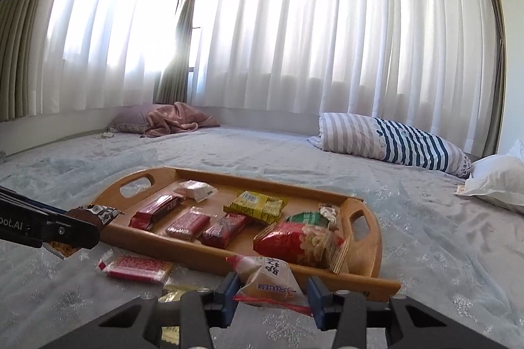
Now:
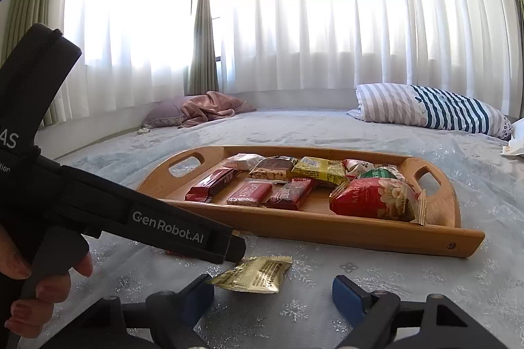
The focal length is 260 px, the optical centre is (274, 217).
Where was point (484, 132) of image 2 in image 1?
[442, 169]
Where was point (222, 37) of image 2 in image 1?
[199, 48]
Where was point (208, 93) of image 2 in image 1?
[175, 104]
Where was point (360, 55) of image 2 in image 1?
[329, 83]
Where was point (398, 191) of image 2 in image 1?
[318, 240]
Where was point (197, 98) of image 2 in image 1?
[164, 107]
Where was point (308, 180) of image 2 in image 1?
[242, 217]
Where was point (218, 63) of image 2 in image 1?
[190, 74]
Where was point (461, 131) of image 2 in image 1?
[419, 167]
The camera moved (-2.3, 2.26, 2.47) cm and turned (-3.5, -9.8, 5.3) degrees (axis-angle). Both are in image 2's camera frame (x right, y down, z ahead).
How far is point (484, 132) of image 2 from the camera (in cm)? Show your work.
In image 1: (442, 169)
Lens distortion: too large to triangulate
Estimated depth: about 92.8 cm
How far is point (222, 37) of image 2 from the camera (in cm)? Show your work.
In image 1: (199, 48)
Lens distortion: too large to triangulate
Estimated depth: about 152.0 cm
